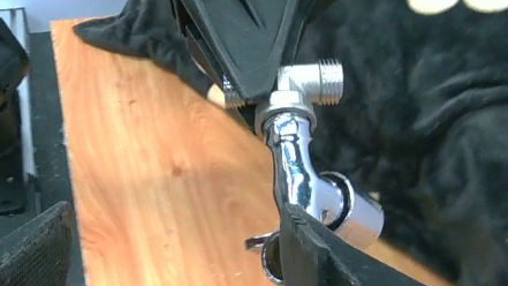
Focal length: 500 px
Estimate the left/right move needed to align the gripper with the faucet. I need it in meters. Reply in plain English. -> I'd say 0.050 metres right.
